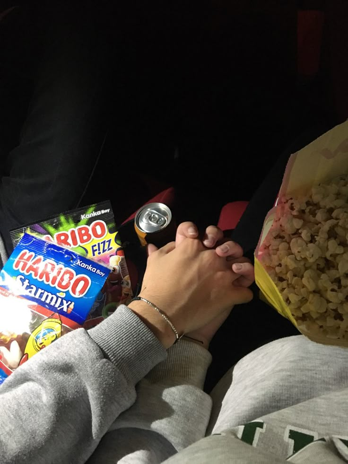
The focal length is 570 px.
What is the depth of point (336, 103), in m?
1.160
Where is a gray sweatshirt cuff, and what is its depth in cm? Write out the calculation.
Position in the image: (128, 343)
Edges: (105, 319), (151, 368)
Span in pixels = √((151 - 105)² + (368 - 319)²) = 67 px
Actual span ≈ 8.6 cm
Distance from the camera = focal length · actual span / span in pixels = 570 · 8.6 / 67 = 73.2 cm
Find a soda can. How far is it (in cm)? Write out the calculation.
Position in the image: (154, 224)
Edges: (147, 204), (162, 245)
Span in pixels = √((162 - 147)² + (245 - 204)²) = 44 px
Actual span ≈ 6.8 cm
Distance from the camera = focal length · actual span / span in pixels = 570 · 6.8 / 44 = 88.1 cm
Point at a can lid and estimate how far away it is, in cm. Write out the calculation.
Position in the image: (153, 217)
Edges: (135, 224), (170, 211)
Span in pixels = √((170 - 135)² + (224 - 211)²) = 37 px
Actual span ≈ 5.8 cm
Distance from the camera = focal length · actual span / span in pixels = 570 · 5.8 / 37 = 89.4 cm
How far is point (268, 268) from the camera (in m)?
0.686
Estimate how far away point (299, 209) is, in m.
0.693
